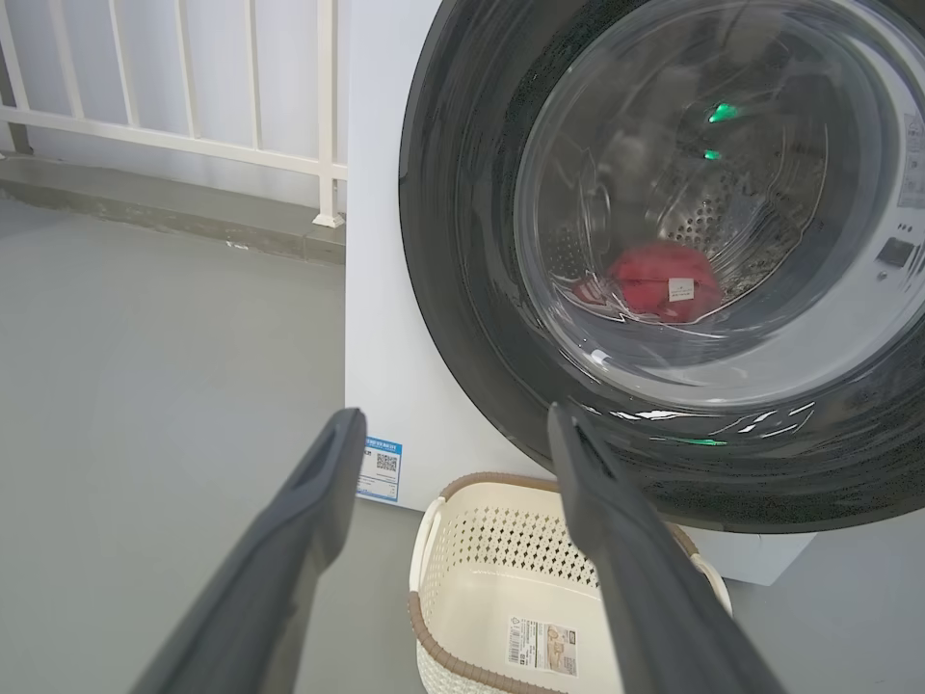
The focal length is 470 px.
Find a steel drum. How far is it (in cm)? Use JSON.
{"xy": [722, 201], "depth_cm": 42.5}
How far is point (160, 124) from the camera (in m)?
1.099
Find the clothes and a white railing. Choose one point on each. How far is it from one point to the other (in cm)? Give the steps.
Clothes: at (655, 280), depth ≈ 48.9 cm
White railing: at (329, 103), depth ≈ 99.6 cm
Offset across the image ≈ 66.3 cm
Depth offset = 99.6 - 48.9 = 50.7 cm
Total distance = √(offset across the image² + depth offset²) = √(66.3² + 50.7²) = 83.5 cm
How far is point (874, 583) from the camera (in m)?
0.615
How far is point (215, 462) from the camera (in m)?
0.628
